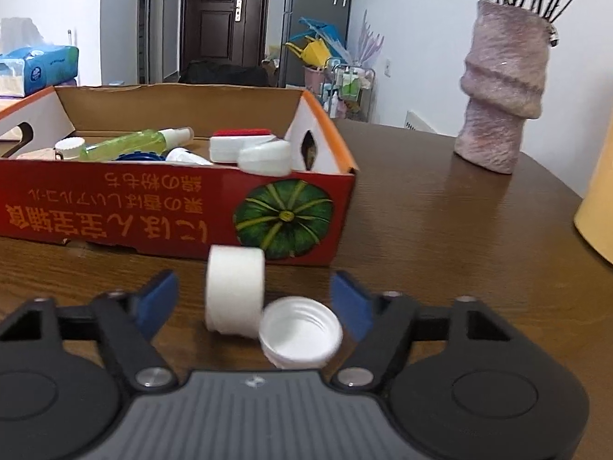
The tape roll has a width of 2.7 cm.
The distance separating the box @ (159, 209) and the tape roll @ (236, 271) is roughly 7.3 cm.
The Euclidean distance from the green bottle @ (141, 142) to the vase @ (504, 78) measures 46.1 cm.
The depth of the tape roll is 15.6 cm.
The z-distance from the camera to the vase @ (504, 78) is 35.2 cm.
